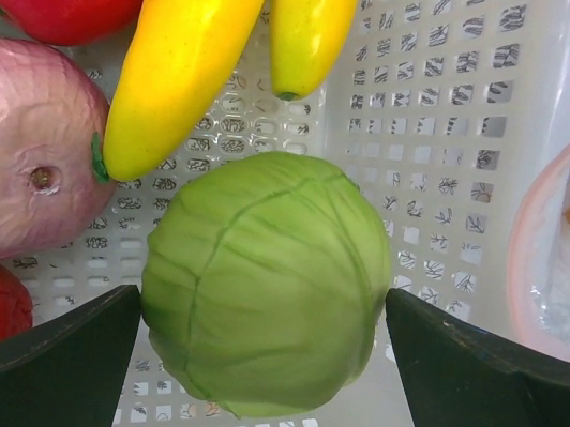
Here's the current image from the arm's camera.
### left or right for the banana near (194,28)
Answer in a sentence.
To line up with the banana near (194,28), the gripper must shift left.

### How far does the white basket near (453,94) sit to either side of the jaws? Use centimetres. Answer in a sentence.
In the left-right direction, the white basket near (453,94) is displaced from the claw by 6.2 centimetres right.

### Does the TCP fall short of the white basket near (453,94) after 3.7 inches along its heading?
No

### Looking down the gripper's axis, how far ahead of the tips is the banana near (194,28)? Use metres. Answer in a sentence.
Along the tool axis, the banana near (194,28) sits beyond the tool tip by 0.043 metres.

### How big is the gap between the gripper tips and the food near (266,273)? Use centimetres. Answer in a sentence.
The food near (266,273) sits 3.0 centimetres from the gripper's fingertips.

